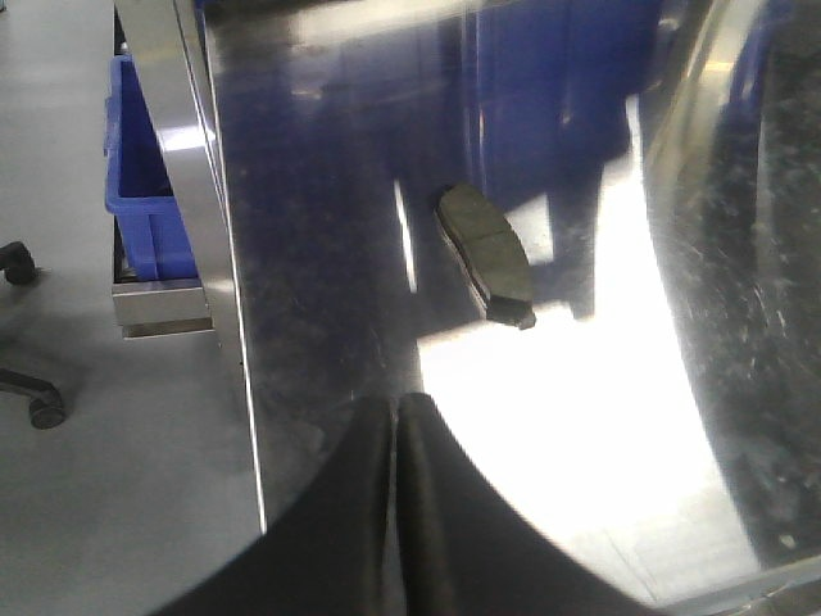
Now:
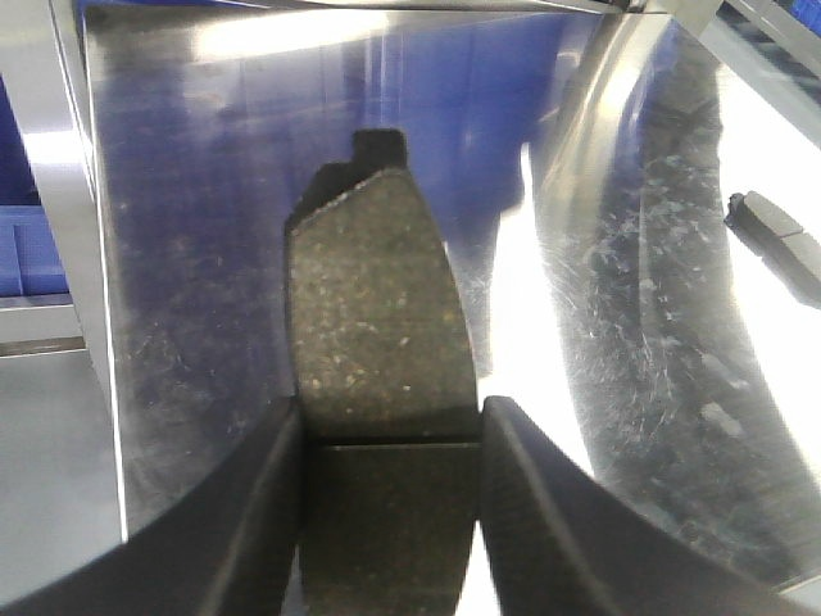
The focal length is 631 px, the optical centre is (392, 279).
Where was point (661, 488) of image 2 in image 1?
[774, 422]
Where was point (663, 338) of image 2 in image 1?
[777, 278]
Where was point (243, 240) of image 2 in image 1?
[348, 198]
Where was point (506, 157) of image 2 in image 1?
[609, 113]
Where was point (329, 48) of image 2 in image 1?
[424, 21]
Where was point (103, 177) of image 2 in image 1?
[223, 149]
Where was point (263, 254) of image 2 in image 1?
[367, 210]
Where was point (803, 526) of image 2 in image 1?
out of view
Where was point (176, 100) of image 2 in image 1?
[285, 79]
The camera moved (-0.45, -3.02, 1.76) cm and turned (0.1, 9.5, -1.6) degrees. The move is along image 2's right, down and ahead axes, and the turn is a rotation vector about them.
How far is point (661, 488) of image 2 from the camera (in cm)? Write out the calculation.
In image 1: (774, 422)
Lens distortion: small
With the camera's turn undone = (774, 422) rotated by (-0.1, -9.5, 1.6) degrees = (639, 420)
Disparity in y = 420 − 488 = -68 px
Pixels from centre = 420 − 279 = 141 px
Depth = (focal length × move down − pixels from centre × move ahead) ÷ disparity = (631 × (-3.02) − 141 × 1.76) ÷ (-68) = (-1905.62 − 248.16) ÷ (-68) = -2153.78 ÷ (-68) = 31.7 cm
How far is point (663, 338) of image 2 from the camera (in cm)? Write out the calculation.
In image 1: (777, 278)
Lens distortion: small
With the camera's turn undone = (777, 278) rotated by (-0.1, -9.5, 1.6) degrees = (645, 288)
Disparity in y = 288 − 338 = -50 px
Pixels from centre = 288 − 279 = 9 px
Depth = (focal length × move down − pixels from centre × move ahead) ÷ disparity = (631 × (-3.02) − 9 × 1.76) ÷ (-50) = (-1905.62 − 15.84) ÷ (-50) = -1921.46 ÷ (-50) = 38.4 cm
